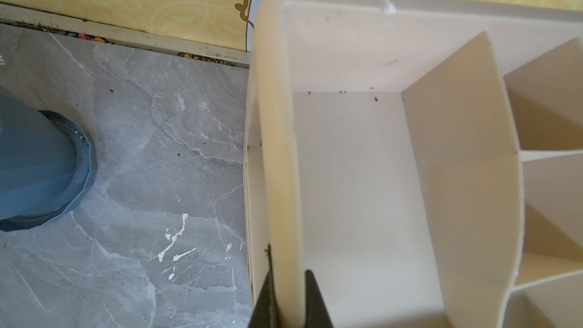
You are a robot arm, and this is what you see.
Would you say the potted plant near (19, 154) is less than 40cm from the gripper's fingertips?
Yes

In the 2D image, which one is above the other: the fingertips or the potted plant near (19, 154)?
The potted plant near (19, 154)

